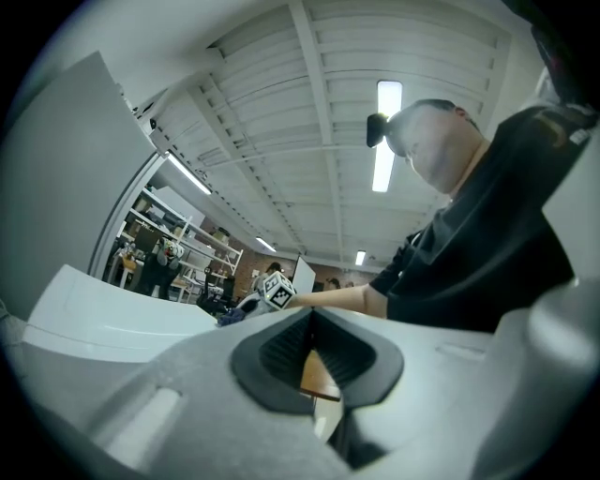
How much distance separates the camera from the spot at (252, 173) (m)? Roughly 2.366 m
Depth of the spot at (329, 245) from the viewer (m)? Roughly 4.502 m
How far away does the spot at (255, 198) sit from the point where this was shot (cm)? Roughly 307.9 cm
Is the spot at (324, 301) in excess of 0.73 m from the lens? No
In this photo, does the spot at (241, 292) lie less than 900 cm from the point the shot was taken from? Yes
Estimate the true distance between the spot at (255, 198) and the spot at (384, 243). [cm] Roughly 344.9 cm
